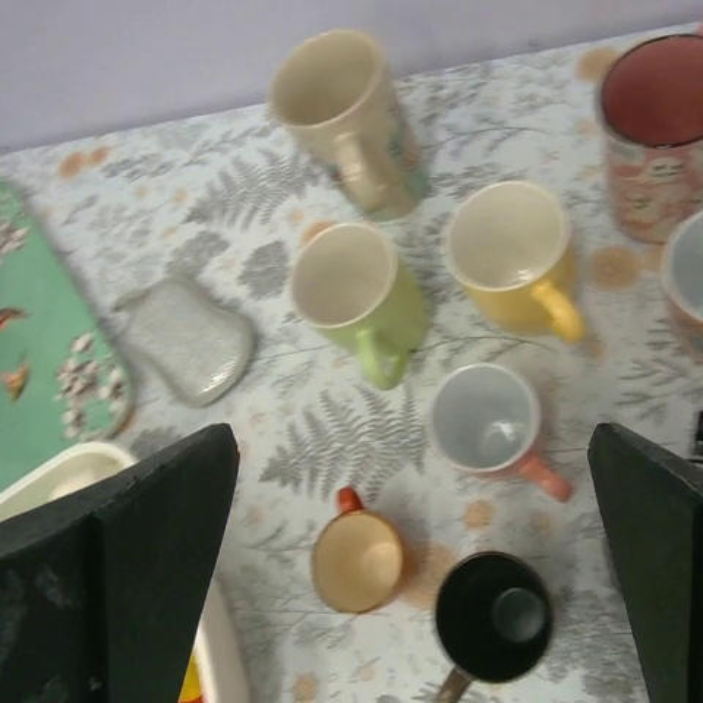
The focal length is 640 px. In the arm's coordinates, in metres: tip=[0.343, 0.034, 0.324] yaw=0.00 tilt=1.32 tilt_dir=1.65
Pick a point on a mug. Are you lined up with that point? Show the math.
Mug: pixel (671, 87)
Where the gripper would land, going straight down: (570, 574)
Gap right in the image ≈ 0.112 m
Gap up in the image ≈ 0.299 m
Image right, in the arm's axes = (cos(yaw), sin(yaw)) = (cos(0.00), sin(0.00)) = (1.000, 0.000)
Image up, in the arm's axes = (-sin(yaw), cos(yaw)) = (0.000, 1.000)
Move = gap right * image right + gap up * image up = 0.112 * (1.000, 0.000) + 0.299 * (0.000, 1.000) = (0.112, 0.299) m
New position = tip + move = (0.343, 0.034) + (0.112, 0.299) = (0.455, 0.333) m
Distance to move = sqrt(0.112^2 + 0.299^2) = 0.319 m
Lined up (within 0.02 m)? 0.319 >= 0.02, so no
